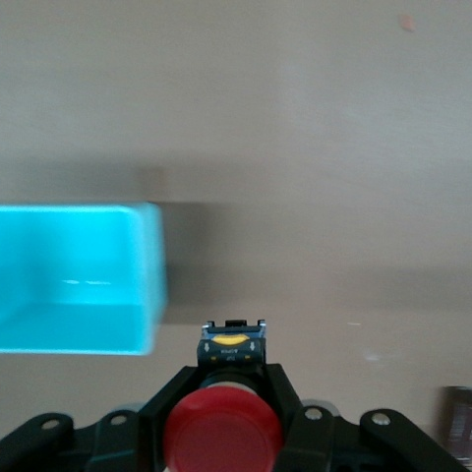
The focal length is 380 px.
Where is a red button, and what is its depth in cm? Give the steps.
Position in the image: (220, 430)
Edge pixels: (165, 429), (280, 429)
Apparent size = 280 − 165 = 115 px
True size ≈ 3.4 cm
Distance from the camera = focal length × true size ÷ apparent size = 380 × 3.4 ÷ 115 = 11.2 cm
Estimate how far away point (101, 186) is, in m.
0.317
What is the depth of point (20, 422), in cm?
37.6
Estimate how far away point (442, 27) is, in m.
0.280
